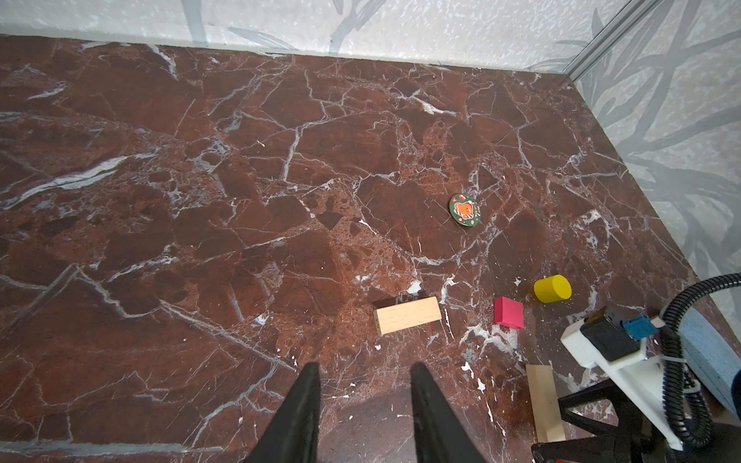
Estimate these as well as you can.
Which of the round badge or the magenta cube at pixel (508, 309) survives longer if the picture is cropped upward from its bottom?

The round badge

With the gripper at the image centre, which of its sides is more likely to bump the magenta cube at pixel (508, 309), left or right?

Right

If the arm reached for the image centre instead of the magenta cube at pixel (508, 309), which way would it need to shift to reach the magenta cube at pixel (508, 309), left or right?

Right

